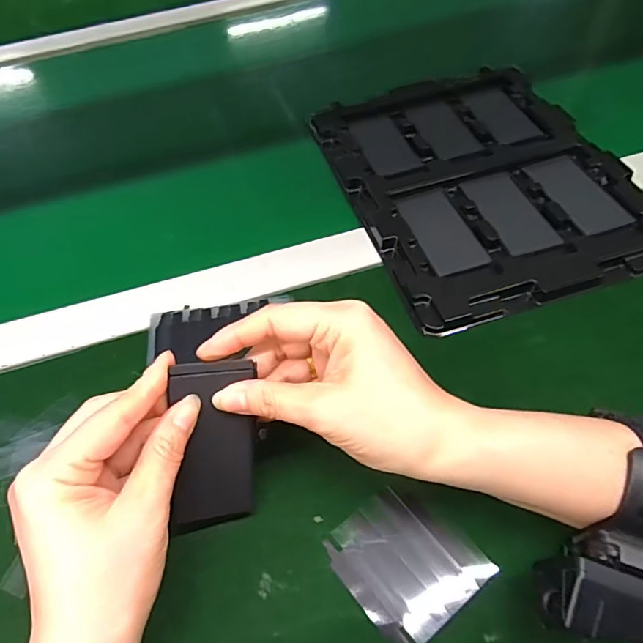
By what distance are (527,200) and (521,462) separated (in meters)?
0.27

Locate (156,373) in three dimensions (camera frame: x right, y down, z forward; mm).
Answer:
(-79, 25, 234)

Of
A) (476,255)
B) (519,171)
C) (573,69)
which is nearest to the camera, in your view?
(476,255)

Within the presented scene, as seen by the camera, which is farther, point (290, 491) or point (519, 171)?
point (519, 171)

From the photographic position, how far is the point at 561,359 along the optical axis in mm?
341

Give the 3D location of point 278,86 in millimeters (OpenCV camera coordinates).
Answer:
(-47, -252, 538)

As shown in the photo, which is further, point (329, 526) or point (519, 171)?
point (519, 171)

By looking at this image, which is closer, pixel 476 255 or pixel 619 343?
pixel 619 343

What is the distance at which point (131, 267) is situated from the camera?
1.519 ft

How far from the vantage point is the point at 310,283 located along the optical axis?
38.5 centimetres

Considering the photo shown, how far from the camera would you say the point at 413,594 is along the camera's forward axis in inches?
10.32

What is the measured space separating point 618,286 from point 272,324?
26.6cm

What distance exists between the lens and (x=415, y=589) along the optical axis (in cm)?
26.3

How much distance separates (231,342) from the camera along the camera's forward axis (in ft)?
0.80

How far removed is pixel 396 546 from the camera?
0.28m

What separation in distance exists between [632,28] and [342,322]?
1.40 m

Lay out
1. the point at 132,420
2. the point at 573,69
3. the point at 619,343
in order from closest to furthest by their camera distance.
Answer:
the point at 132,420, the point at 619,343, the point at 573,69

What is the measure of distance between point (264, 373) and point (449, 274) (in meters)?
0.18

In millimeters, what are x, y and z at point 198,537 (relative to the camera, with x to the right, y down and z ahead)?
(-71, 124, 281)

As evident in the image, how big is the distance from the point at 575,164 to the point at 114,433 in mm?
430

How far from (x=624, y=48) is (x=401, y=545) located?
4.704 feet

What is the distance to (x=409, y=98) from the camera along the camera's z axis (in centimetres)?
51.4

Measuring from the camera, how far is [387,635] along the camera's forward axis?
0.824 feet
